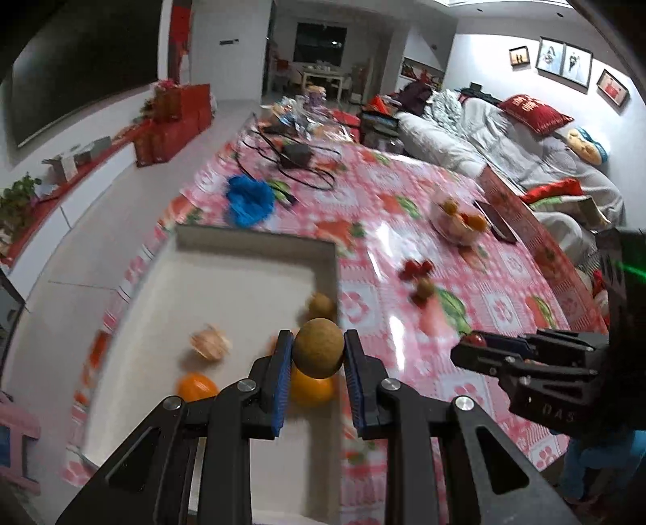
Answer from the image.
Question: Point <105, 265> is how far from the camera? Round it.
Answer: around 89 cm

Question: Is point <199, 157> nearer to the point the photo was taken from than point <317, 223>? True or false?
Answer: false

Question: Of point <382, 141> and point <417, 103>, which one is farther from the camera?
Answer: point <417, 103>

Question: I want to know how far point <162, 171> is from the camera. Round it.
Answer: around 153 cm

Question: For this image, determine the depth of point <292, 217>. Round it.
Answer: around 37 cm

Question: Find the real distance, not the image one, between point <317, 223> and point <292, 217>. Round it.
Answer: around 4 cm

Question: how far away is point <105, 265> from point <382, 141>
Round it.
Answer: around 138 cm

